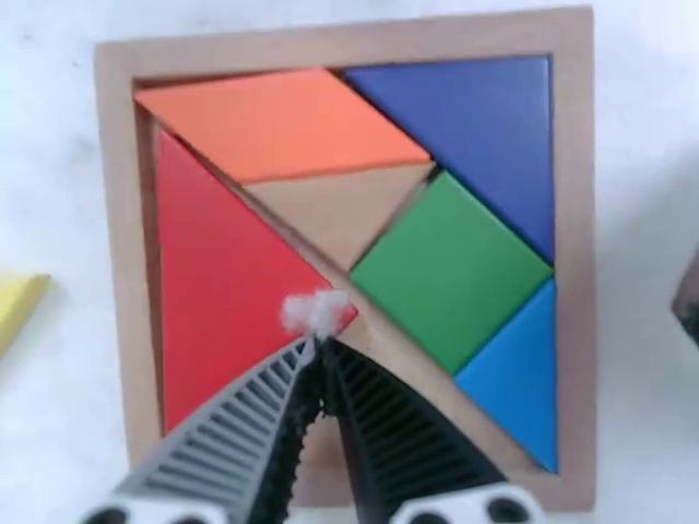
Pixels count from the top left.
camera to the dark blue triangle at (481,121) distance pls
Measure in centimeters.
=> 11.5 centimeters.
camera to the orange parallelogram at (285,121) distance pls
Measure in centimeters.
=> 12.1 centimeters.
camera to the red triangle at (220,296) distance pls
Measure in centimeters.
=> 12.8 centimeters.
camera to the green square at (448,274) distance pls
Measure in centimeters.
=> 12.1 centimeters.
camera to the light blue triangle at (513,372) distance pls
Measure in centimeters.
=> 12.1 centimeters.
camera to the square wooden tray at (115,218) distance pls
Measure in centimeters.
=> 13.5 centimeters.
